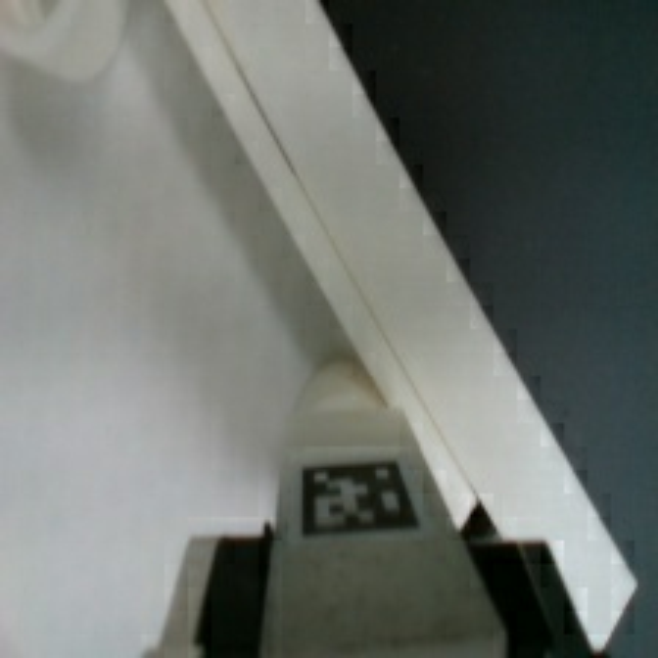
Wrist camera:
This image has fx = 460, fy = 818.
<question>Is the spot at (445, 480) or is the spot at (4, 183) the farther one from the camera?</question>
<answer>the spot at (4, 183)</answer>
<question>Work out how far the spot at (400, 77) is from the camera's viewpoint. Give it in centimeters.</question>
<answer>14.4 cm</answer>
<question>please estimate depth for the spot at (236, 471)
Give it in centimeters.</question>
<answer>15.2 cm</answer>
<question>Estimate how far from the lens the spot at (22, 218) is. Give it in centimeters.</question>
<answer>14.8 cm</answer>
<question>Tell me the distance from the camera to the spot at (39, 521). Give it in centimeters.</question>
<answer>15.4 cm</answer>
